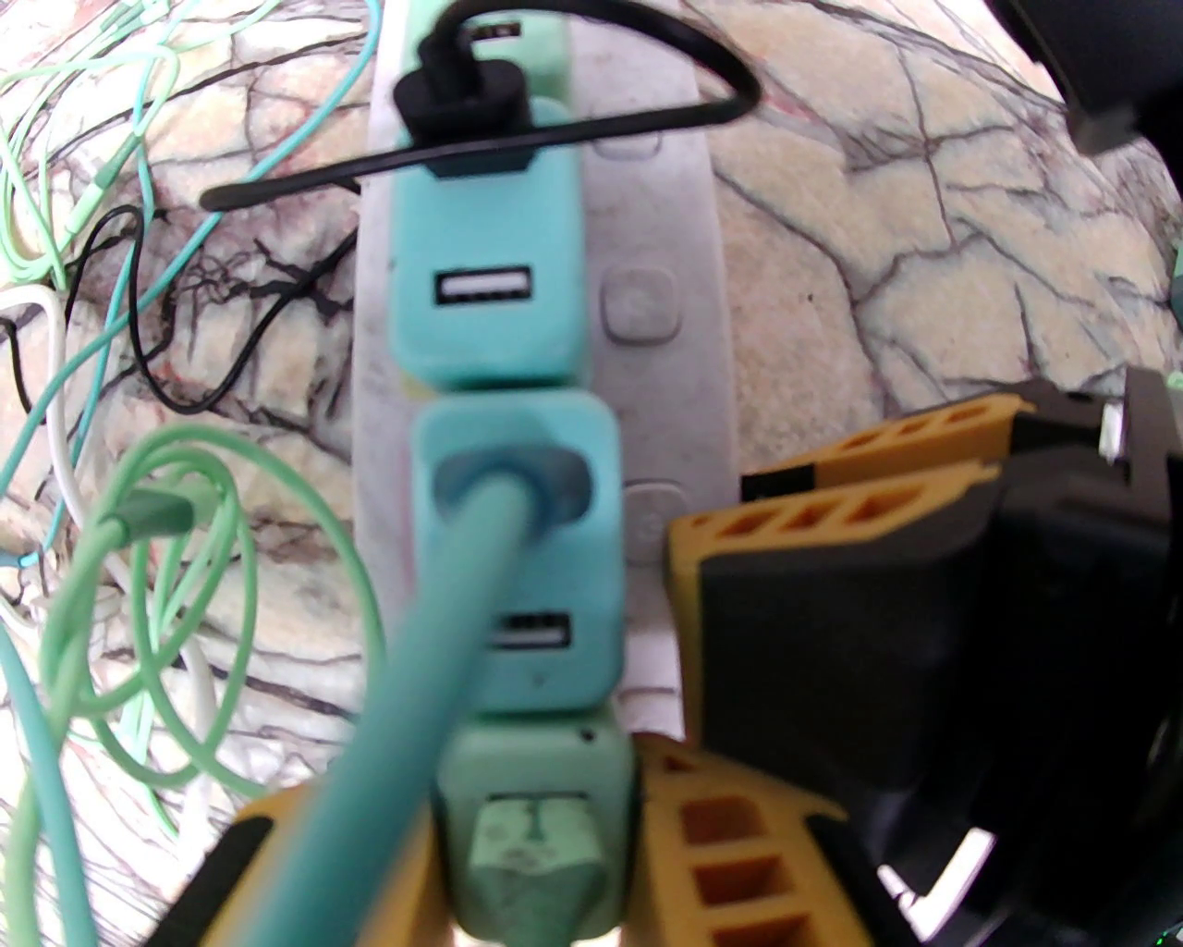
If the white power strip at <659, 317> and the black plug at <457, 96> traded places in a tray, with the white power strip at <659, 317> moving to where the black plug at <457, 96> is, which way in the image would the white power strip at <659, 317> move, right or left? Answer: left
Looking from the camera, should the label 'the white power strip at <659, 317> is on the left of the black plug at <457, 96>' be rejected? Answer: yes
Starting at the camera, which would the arm touch after the shorter straight move, the black plug at <457, 96> or the white power strip at <659, 317>? Answer: the black plug
Would the white power strip at <659, 317> need a longer hook than the black plug at <457, 96> to pull it in to the camera? Answer: yes
